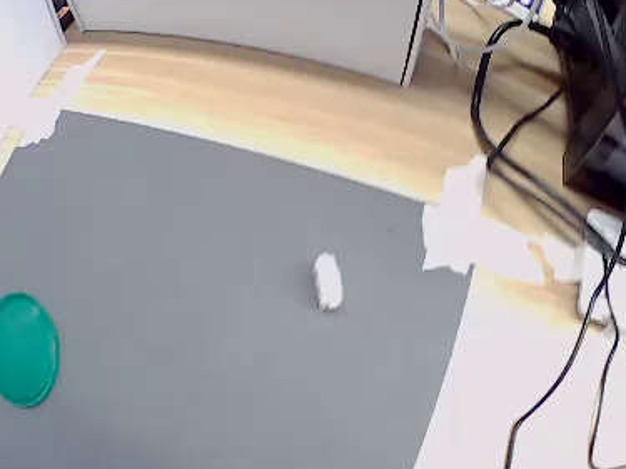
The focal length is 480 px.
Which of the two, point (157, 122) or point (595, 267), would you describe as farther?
point (157, 122)

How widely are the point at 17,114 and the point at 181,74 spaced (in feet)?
0.61

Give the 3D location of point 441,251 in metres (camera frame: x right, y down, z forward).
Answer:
(0.082, 0.010, 0.296)

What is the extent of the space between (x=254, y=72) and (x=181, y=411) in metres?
0.26

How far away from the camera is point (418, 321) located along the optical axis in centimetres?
27.8

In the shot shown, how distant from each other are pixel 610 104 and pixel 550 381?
0.19 metres

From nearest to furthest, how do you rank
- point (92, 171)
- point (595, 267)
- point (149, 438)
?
point (149, 438) < point (595, 267) < point (92, 171)

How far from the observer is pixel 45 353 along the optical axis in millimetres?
264

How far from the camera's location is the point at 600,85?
0.25 metres

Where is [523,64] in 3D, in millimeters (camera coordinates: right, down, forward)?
(194, -160, 364)

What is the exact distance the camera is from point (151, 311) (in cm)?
28.1

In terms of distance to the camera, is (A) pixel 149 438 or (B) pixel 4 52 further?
(B) pixel 4 52

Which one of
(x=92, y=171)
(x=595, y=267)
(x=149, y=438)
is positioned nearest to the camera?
(x=149, y=438)

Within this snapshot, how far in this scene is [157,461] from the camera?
243 millimetres

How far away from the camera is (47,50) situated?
35.9 cm

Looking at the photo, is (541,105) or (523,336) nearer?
(523,336)

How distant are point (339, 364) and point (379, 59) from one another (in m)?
0.22

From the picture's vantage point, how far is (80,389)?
0.26 m

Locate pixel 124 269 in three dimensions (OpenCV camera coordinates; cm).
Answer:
(-12.5, 2.3, 29.2)

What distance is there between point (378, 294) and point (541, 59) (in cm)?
29.0

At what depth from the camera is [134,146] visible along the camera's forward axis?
0.33 m

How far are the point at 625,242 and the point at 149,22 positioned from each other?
1.466 ft

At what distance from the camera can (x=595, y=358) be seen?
0.862ft
